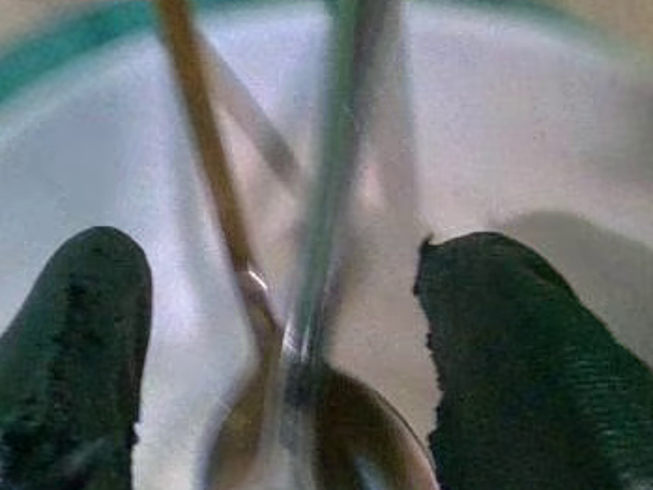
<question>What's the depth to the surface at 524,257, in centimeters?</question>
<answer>~9.1 centimeters.</answer>
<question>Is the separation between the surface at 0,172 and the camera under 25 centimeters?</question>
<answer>Yes.</answer>
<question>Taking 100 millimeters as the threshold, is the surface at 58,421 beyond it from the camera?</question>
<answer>No.</answer>
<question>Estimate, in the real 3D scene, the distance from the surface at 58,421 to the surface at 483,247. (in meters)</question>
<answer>~0.054 meters.</answer>
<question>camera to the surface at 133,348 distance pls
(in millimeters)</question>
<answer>~79 millimeters.</answer>
